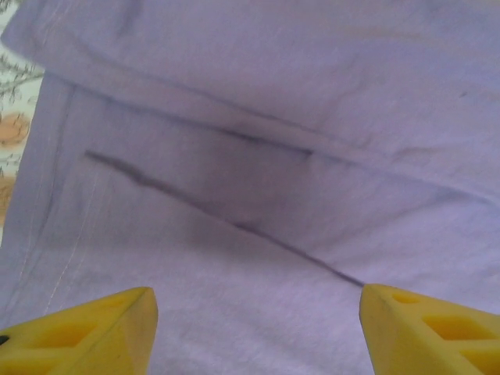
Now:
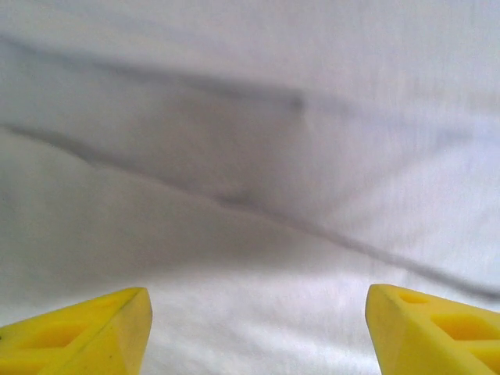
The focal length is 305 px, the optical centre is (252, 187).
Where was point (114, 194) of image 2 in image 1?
[245, 341]
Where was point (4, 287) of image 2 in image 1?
out of view
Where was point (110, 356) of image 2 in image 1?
on the gripper
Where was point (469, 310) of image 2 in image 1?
on the gripper
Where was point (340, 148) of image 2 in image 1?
hidden
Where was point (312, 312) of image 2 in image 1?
out of view
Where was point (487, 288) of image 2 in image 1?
out of view
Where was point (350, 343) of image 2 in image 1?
out of view
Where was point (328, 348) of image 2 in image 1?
out of view
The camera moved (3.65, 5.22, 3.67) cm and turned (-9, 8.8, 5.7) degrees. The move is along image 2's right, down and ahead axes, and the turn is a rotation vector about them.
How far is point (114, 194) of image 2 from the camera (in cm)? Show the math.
Same point in image 1: (245, 341)
Lens distortion: small
Without the rotation = (245, 341) rotated by (9, -8.8, -5.7) degrees = (212, 288)
Shift in x = 212 - 114 = 98 px
Pixels from centre = 212 - 252 = -40 px
Depth = (focal length * move right - pixels from centre * move ahead) / shift = (305 * 3.65 - (-40) * 3.67) / 98 = (1113.25 - (-146.8)) / 98 = 1260.05 / 98 = 12.9 cm
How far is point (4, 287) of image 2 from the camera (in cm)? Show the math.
Same point in image 1: out of view, so can't triangulate
Depth by eye ≈ 12.3 cm
